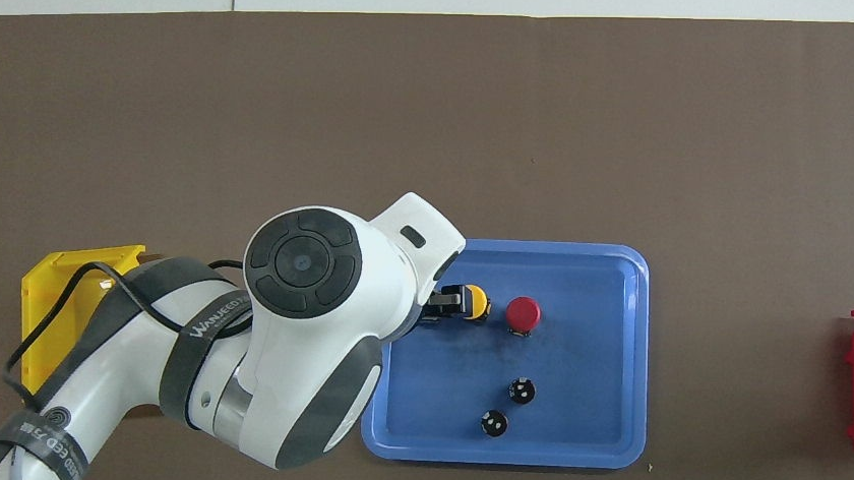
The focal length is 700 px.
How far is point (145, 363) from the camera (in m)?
0.45
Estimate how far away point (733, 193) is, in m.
0.88
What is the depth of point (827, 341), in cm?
84.8
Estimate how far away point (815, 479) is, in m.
0.84
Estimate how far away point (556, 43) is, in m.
0.89
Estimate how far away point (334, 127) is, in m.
0.88
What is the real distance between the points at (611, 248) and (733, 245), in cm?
15.9
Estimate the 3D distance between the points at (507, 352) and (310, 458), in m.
0.40
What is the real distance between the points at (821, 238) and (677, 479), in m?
0.35
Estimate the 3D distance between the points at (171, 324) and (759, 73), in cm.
75.7
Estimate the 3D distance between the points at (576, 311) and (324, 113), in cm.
40.8
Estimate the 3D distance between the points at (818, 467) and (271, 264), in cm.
69.5
